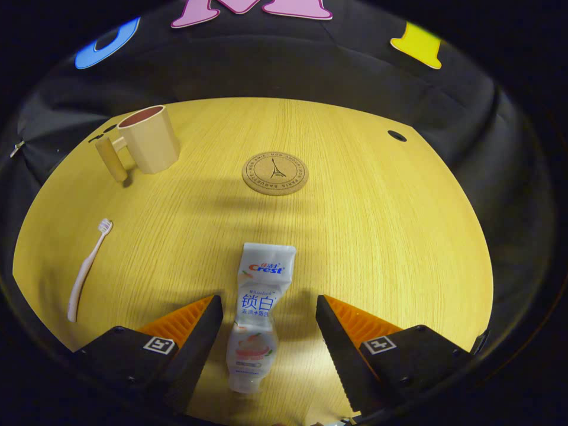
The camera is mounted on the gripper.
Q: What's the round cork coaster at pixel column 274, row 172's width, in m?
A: 0.092 m.
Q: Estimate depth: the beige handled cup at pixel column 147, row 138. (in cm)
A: 20.3 cm.
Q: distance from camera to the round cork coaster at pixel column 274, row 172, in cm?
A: 26.0 cm.
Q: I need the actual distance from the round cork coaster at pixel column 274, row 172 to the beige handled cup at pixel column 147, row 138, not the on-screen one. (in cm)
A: 19.2 cm.
